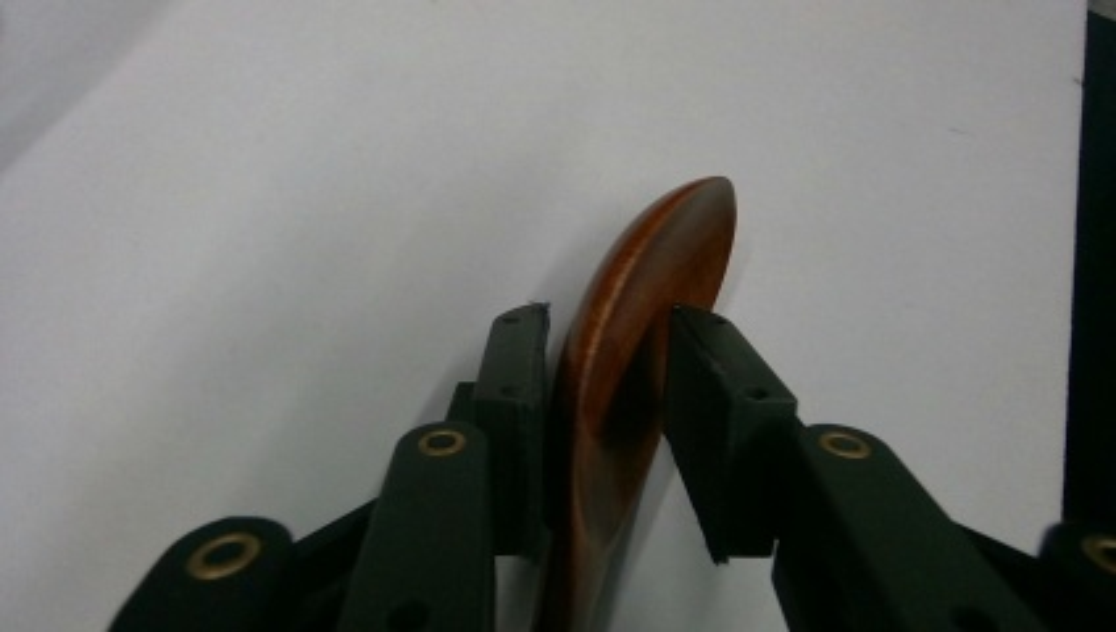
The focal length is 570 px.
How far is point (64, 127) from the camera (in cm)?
13.1
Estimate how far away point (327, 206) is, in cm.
12.8
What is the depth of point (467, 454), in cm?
6.6
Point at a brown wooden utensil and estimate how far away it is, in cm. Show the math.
Location: (661, 269)
Edges: (548, 560), (692, 184)
Span in the image = sqrt((692 - 548)^2 + (560 - 184)^2) = 403 px
Actual span: about 7.0 cm
Distance = focal length * actual span / span in the image = 570 * 7.0 / 403 = 9.9 cm
